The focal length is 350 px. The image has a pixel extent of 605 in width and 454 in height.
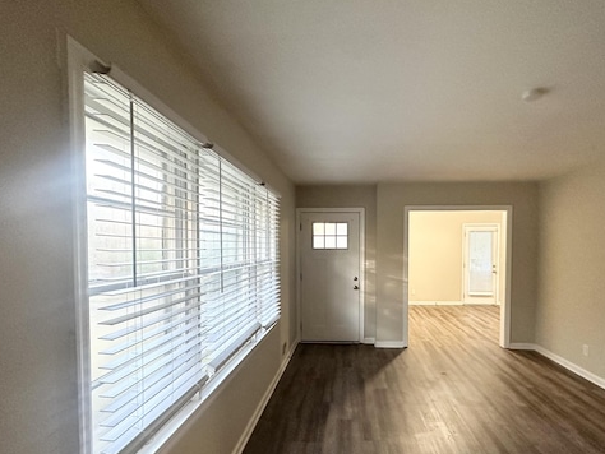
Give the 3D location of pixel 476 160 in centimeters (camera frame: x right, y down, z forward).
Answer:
(175, -66, 341)

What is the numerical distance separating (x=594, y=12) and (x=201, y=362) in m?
2.25

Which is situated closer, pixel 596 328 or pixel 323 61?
pixel 323 61

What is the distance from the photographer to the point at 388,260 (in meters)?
4.72

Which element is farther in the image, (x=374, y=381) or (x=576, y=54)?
(x=374, y=381)

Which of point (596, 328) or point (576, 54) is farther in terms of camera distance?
point (596, 328)

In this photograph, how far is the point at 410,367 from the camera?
12.7 ft

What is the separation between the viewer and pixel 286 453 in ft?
7.46

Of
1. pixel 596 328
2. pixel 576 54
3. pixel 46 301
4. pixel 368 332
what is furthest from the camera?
pixel 368 332

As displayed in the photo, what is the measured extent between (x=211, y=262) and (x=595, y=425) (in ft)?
10.4

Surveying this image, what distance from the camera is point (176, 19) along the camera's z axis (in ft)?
4.88

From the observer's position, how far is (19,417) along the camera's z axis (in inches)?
32.3

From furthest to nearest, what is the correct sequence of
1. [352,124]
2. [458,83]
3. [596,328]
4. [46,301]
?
1. [596,328]
2. [352,124]
3. [458,83]
4. [46,301]

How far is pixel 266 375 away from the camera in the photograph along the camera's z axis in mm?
3116

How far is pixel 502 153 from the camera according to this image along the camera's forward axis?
3.15 metres

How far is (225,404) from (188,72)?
1.84 meters

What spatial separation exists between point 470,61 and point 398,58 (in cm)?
34

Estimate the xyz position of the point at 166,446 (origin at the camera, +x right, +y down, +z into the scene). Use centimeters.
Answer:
(-54, 90, 139)

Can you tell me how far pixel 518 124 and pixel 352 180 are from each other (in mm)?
2401

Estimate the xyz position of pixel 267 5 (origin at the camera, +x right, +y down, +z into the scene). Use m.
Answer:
(-0.12, -0.80, 1.37)

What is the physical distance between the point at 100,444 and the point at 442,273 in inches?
323

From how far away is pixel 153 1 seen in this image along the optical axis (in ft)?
4.60

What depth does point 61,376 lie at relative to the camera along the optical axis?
945mm
